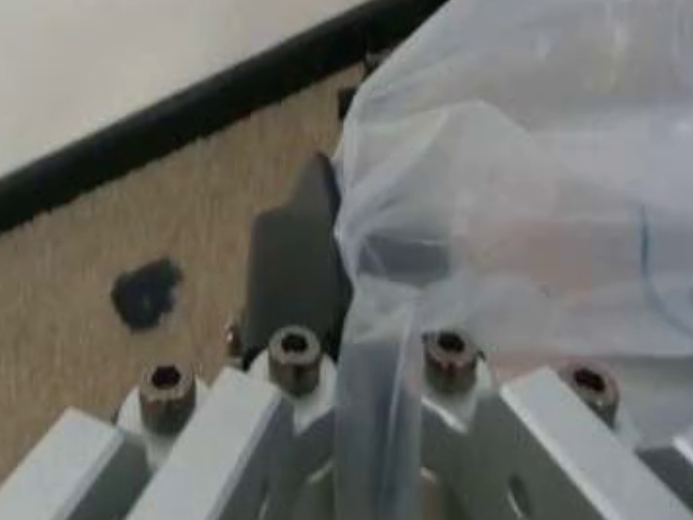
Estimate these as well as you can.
Query: depth of the spot at pixel (150, 148)
[m] Leave out the unit.
Result: 0.573
Query: is the camera less than 0.4m away from the spot at pixel (28, 129)
Result: No.
Query: distance camera the spot at pixel (117, 119)
[m] Leave out the unit.
Result: 0.545
Query: How far into the scene is the spot at pixel (220, 284), counting from the camera, in m? Leave out the unit.
Result: 0.538
Query: Checking: how far is the spot at pixel (45, 163) from my camera right now, in m? Leave out the unit.
Result: 0.540
Query: From this vantage point, how far off is the spot at pixel (101, 270), in m? Leave out the unit.
Result: 0.548
